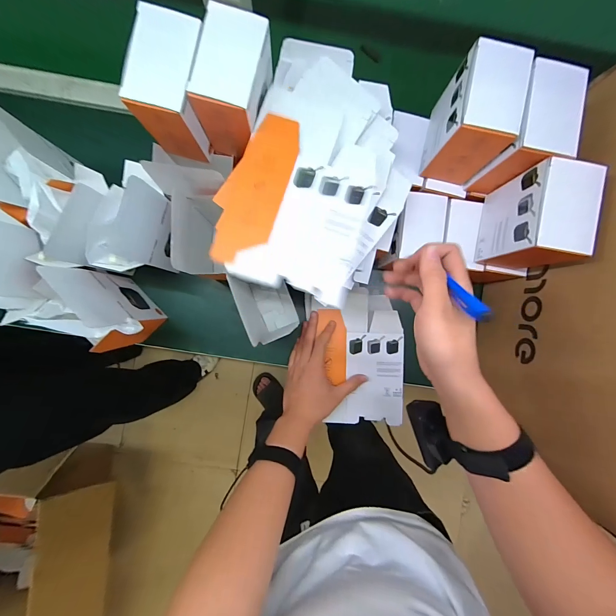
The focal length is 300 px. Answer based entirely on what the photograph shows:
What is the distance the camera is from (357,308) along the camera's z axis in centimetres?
51.0

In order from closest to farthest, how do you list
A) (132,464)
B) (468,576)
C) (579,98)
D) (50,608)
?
(579,98) → (468,576) → (50,608) → (132,464)

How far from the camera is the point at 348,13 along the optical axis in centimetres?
64.0

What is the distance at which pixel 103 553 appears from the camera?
100.9cm

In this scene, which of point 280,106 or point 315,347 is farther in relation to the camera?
point 315,347

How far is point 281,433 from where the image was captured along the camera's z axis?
41.8 cm

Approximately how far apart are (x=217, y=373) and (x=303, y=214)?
41.42 inches

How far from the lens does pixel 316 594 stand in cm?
33.1

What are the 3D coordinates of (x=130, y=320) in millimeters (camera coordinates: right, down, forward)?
(-242, 17, 404)

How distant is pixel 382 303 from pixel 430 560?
349 mm

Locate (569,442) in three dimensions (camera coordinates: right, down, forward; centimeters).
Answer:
(31.3, 16.2, 35.5)

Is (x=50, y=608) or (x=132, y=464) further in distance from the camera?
(x=132, y=464)

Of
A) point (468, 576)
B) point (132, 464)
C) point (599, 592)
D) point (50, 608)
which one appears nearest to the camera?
point (599, 592)

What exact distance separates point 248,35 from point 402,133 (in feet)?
0.748

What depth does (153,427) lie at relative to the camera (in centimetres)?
125.1

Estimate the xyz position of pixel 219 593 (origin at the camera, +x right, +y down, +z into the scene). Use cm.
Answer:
(-7.7, 24.8, 25.7)

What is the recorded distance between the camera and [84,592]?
962mm

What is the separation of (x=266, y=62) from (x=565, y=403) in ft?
1.757

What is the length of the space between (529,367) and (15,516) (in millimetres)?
1749

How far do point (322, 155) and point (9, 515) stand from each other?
1.681 metres

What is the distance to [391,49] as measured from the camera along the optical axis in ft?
1.771

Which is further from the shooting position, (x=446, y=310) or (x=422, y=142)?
(x=422, y=142)

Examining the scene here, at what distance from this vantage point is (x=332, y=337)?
1.644 ft
